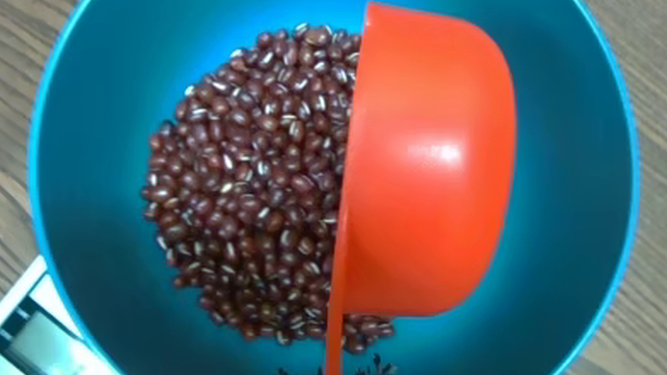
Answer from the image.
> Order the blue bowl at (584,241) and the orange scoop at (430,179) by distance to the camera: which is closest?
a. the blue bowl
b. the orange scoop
b. the orange scoop
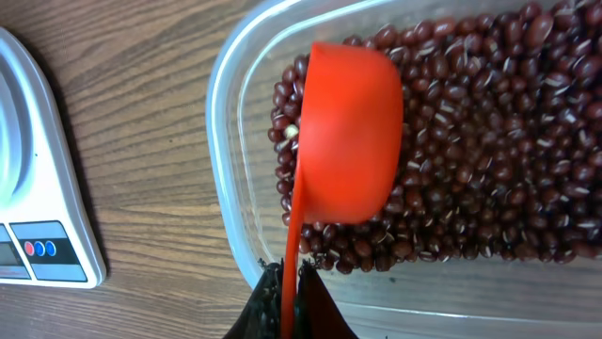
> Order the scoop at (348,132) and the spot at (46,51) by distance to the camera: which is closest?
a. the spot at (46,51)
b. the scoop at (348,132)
b. the scoop at (348,132)
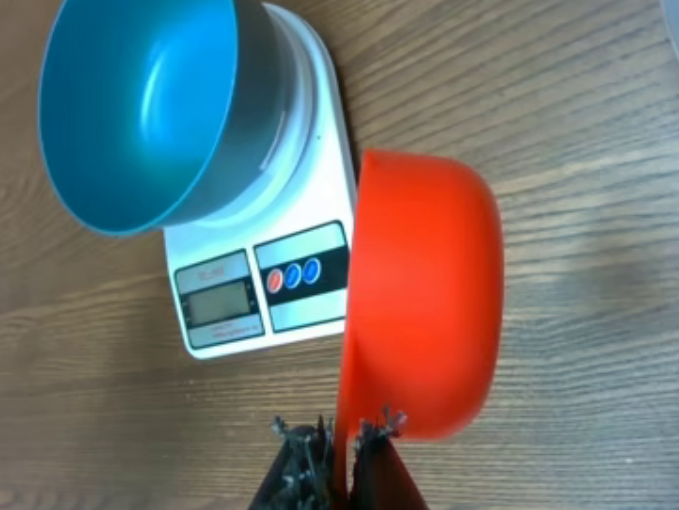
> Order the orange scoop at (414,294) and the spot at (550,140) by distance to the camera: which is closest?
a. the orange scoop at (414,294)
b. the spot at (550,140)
a. the orange scoop at (414,294)
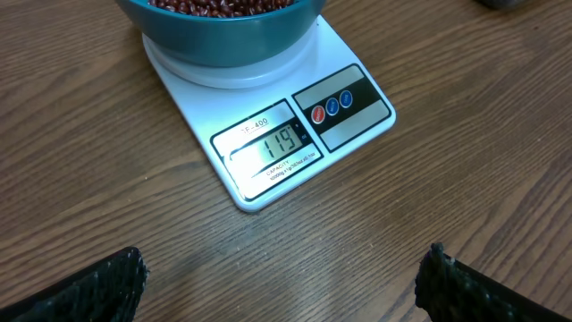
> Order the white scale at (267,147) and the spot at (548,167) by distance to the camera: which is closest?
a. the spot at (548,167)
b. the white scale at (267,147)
b. the white scale at (267,147)
